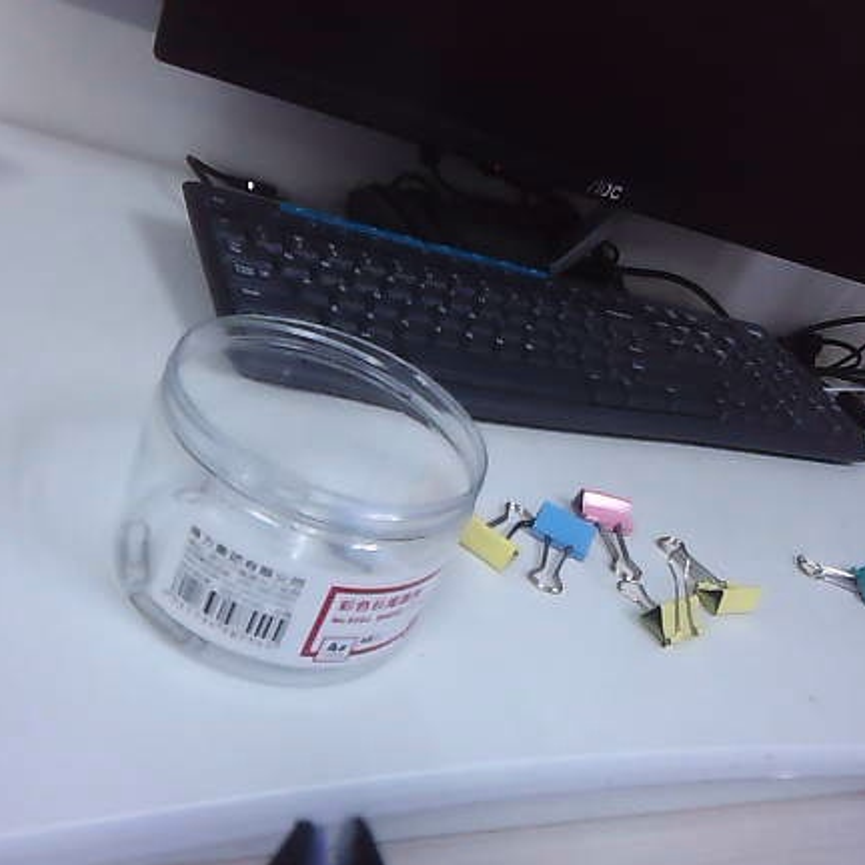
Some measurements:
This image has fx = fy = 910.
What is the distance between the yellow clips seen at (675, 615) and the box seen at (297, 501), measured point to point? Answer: Roughly 19.6 cm.
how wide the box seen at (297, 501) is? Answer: Probably around 8.9 cm.
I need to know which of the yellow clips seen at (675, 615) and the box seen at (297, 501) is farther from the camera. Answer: The yellow clips is deeper.
